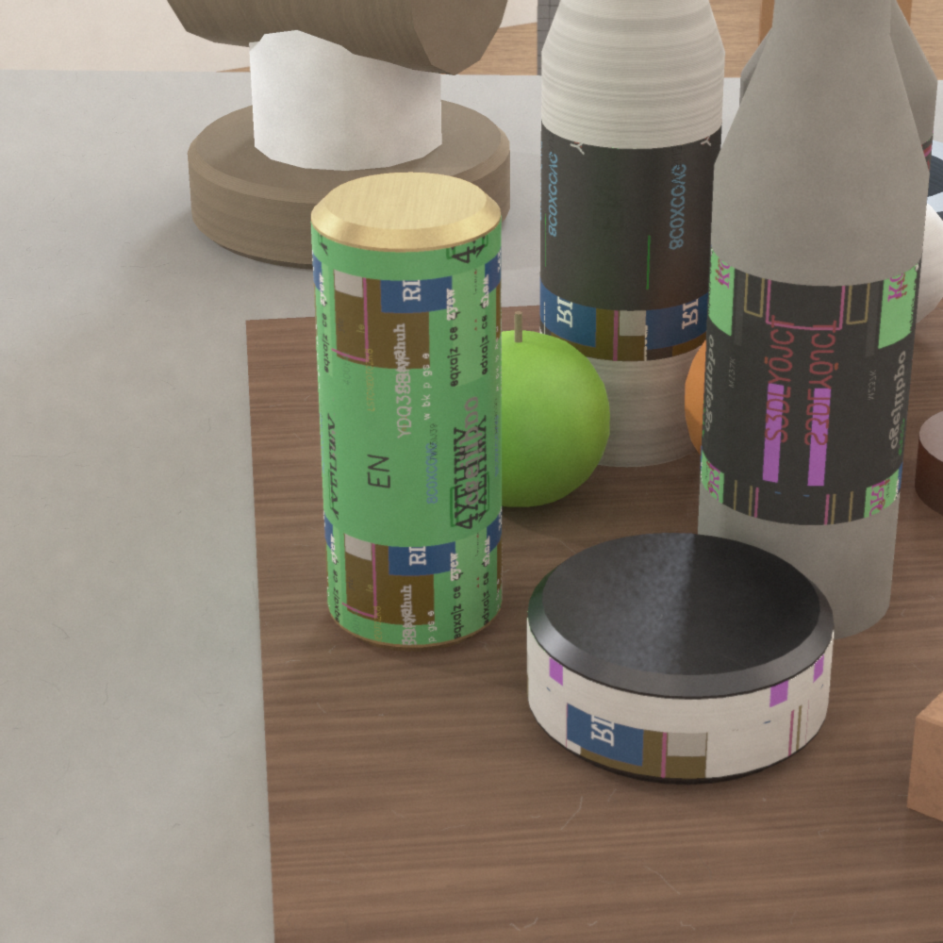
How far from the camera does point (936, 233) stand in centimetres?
82.9

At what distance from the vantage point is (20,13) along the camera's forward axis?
151.43 inches

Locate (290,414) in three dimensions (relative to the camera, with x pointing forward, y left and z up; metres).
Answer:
(0.798, 0.065, 0.021)

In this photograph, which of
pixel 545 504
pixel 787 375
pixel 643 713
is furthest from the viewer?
pixel 545 504

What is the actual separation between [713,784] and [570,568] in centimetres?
7.6

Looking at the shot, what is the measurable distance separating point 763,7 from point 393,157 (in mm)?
3217

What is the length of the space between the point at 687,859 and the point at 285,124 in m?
0.46

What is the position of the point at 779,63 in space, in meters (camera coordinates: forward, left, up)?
(0.596, -0.083, 0.110)

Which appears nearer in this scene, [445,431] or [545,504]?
[445,431]

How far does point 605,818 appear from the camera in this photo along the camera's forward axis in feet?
1.91

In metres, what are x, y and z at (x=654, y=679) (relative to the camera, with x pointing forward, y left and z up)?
(0.579, -0.048, -0.055)

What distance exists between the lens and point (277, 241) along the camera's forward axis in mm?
917

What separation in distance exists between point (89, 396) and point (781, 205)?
0.32 meters

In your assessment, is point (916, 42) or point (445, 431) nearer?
point (445, 431)

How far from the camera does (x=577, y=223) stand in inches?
28.54

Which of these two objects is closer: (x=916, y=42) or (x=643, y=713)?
(x=643, y=713)

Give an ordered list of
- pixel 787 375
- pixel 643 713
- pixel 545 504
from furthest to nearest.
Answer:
pixel 545 504 > pixel 787 375 > pixel 643 713

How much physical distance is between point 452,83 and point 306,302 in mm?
294

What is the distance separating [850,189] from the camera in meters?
0.59

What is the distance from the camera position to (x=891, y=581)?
0.68 meters

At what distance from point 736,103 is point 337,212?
550 millimetres

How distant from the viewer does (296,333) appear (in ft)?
2.83

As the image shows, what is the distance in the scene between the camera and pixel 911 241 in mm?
610
